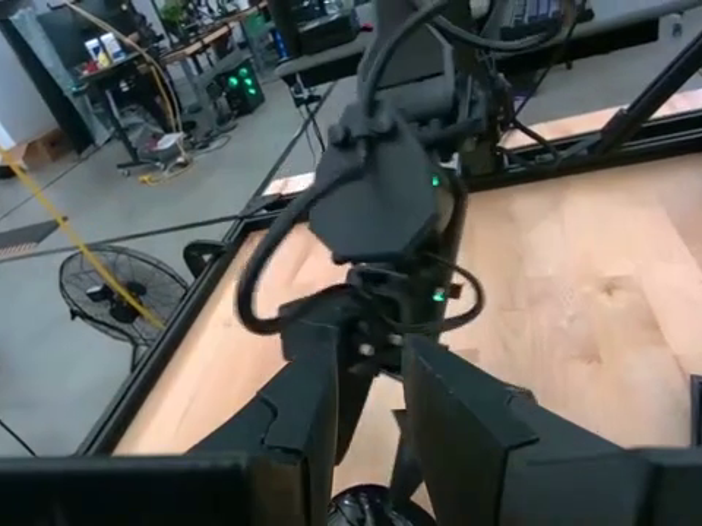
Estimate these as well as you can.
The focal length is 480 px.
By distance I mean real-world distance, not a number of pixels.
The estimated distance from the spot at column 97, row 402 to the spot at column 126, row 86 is 338.7 cm.
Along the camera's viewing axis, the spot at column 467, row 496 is 7.0 cm out.
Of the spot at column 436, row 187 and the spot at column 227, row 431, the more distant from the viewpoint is the spot at column 436, row 187.
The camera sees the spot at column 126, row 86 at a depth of 421.7 cm.
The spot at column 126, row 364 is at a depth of 199.8 cm.
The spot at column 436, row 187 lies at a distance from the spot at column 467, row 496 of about 17.4 cm.
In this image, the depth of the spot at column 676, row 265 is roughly 43.4 cm.
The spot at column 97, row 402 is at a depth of 185.0 cm.
